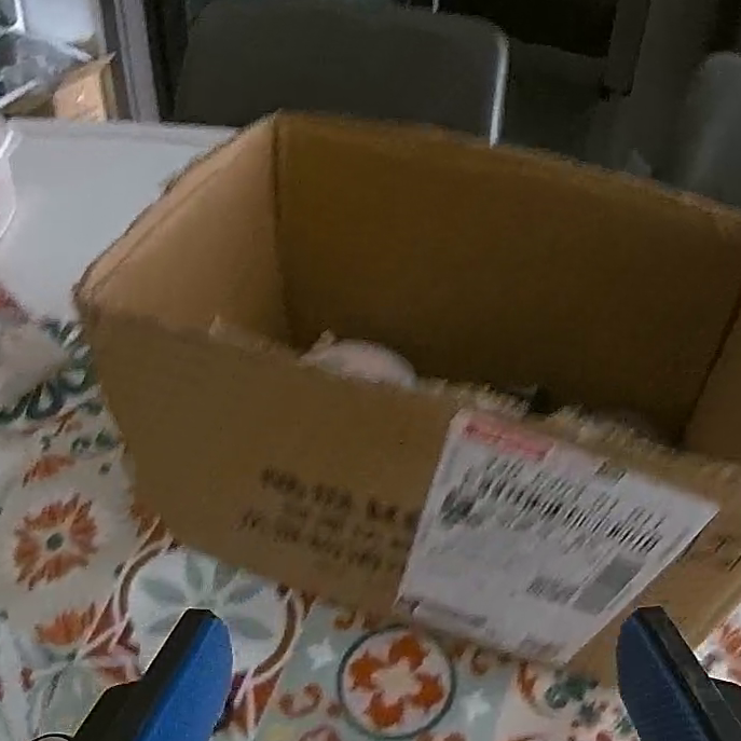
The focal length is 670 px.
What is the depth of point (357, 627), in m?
0.288
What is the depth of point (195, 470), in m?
0.238
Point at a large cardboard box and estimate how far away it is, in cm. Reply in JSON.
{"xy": [511, 274], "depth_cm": 30.2}
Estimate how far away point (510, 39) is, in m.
2.795
